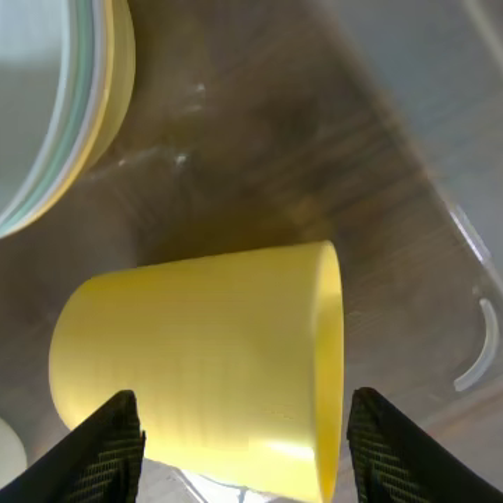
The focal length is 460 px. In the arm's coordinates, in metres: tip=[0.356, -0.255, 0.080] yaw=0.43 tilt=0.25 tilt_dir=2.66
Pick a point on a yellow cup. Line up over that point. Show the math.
Yellow cup: pixel (200, 369)
Going straight down, the gripper lands at: (254, 384)
Gap right in the image ≈ -0.015 m
Gap up in the image ≈ -0.001 m
Image right, in the arm's axes = (cos(yaw), sin(yaw)) = (cos(0.43), sin(0.43)) = (0.909, 0.417)
Image up, in the arm's axes = (-sin(yaw), cos(yaw)) = (-0.417, 0.909)
Move = gap right × image right + gap up × image up = -0.015 × (0.909, 0.417) + (-0.001) × (-0.417, 0.909) = (-0.013, -0.007) m
New position = tip + move = (0.356, -0.255) + (-0.013, -0.007) = (0.343, -0.262) m
Distance to move = √((-0.013)² + (-0.007)²) = 0.015 m
Already lined up (within 0.02 m)? 0.015 < 0.02, so yes
